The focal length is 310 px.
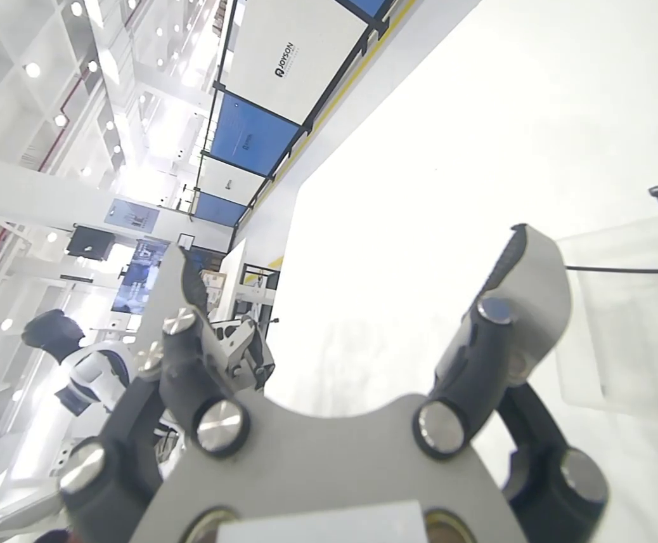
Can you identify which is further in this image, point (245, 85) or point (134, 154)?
point (134, 154)

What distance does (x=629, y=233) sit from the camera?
173 mm

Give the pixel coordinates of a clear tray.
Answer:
(629,341)

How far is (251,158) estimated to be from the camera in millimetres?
3844

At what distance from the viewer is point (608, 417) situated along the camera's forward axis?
0.173m

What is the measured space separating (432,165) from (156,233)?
5.771 metres

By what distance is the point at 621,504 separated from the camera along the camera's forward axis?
0.539 feet

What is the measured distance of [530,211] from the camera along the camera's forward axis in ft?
0.757

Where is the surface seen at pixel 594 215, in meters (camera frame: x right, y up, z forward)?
(0.190, 0.041, 0.190)

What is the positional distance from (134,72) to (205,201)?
299.6cm

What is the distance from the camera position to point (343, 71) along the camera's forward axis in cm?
244.0

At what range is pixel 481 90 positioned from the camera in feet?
0.971

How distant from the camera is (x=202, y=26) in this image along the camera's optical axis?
16.420 ft

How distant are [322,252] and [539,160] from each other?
1.348ft

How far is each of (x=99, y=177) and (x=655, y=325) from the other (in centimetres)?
758.3

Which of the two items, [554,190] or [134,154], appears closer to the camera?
[554,190]

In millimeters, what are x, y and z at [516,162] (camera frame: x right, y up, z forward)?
(178, 104, 247)

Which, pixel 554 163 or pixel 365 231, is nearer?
pixel 554 163
